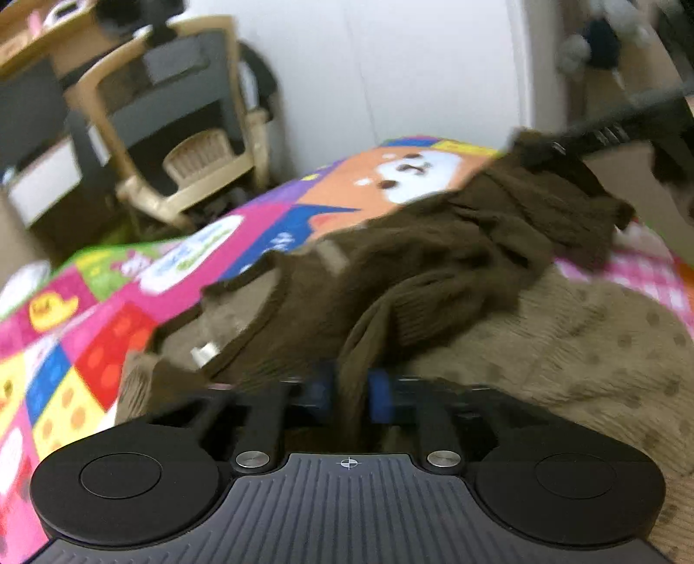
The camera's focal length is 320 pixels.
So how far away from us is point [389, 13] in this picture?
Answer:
Close to 0.483 m.
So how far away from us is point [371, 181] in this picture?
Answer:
Close to 0.338 m.
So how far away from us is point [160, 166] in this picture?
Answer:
Close to 0.733 m.
